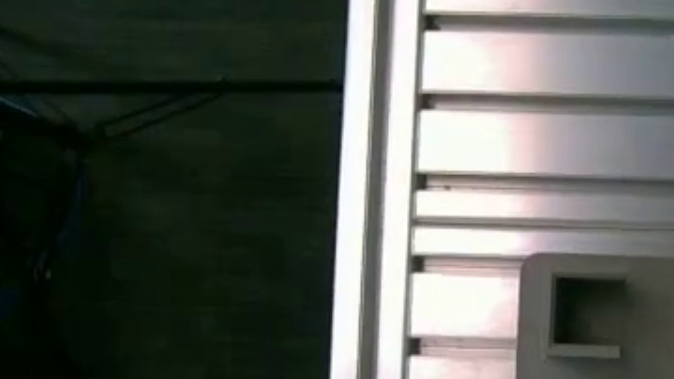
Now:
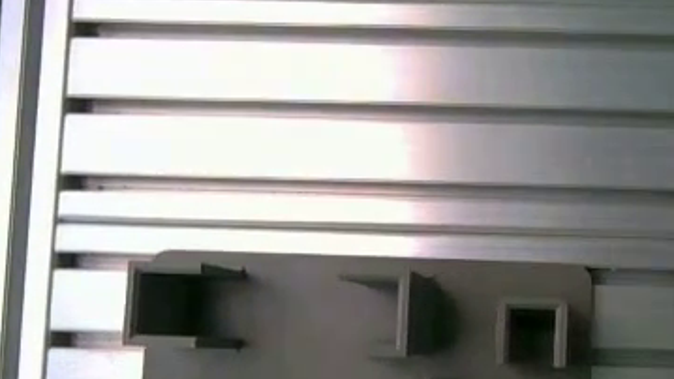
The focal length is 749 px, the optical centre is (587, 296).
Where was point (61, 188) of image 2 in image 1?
[416, 188]
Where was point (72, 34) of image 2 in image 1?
[424, 27]
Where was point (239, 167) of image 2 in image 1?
[607, 167]
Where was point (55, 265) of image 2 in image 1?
[412, 269]
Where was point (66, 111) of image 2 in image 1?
[420, 107]
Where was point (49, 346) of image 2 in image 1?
[408, 353]
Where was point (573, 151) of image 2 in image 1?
out of view
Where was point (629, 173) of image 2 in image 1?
out of view
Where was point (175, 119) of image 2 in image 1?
[537, 115]
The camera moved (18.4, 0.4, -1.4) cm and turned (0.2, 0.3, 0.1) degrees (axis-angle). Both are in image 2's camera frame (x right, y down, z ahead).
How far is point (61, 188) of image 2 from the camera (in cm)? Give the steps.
Match in image 1: (416, 188)
Lens distortion: too large to triangulate
Estimated depth ≈ 37.8 cm
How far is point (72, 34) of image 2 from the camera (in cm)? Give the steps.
Match in image 1: (424, 27)
Lens distortion: too large to triangulate
Estimated depth ≈ 38.1 cm
